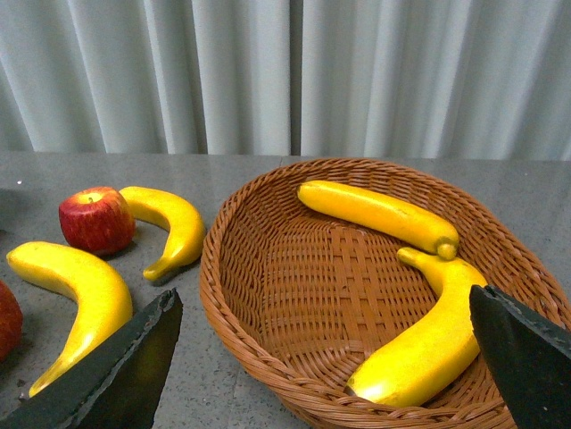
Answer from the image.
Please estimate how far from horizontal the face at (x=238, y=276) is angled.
59°
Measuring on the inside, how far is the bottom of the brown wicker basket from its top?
5.8 centimeters
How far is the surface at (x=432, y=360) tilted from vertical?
69°
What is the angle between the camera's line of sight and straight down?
61°
